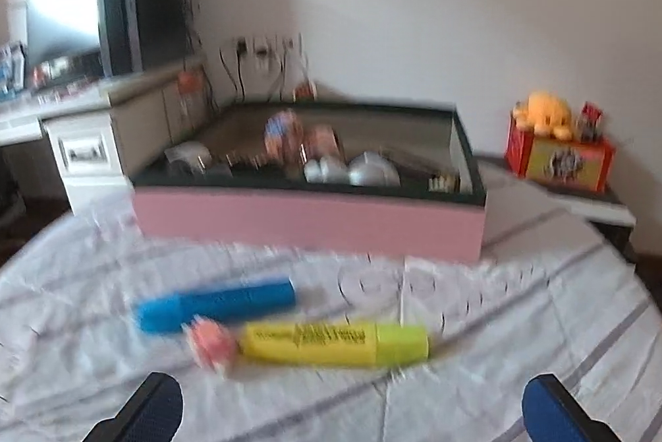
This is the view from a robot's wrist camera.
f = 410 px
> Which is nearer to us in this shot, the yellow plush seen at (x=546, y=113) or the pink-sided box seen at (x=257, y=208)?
the pink-sided box
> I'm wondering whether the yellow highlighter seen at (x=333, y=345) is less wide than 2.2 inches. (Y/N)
Y
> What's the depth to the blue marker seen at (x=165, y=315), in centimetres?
roughly 22.5 centimetres
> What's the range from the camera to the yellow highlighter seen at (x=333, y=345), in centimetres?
roughly 21.1 centimetres
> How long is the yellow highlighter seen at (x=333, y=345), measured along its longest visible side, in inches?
roughly 4.0 inches
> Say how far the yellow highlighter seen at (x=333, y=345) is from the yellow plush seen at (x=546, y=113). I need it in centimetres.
roughly 111.8 centimetres
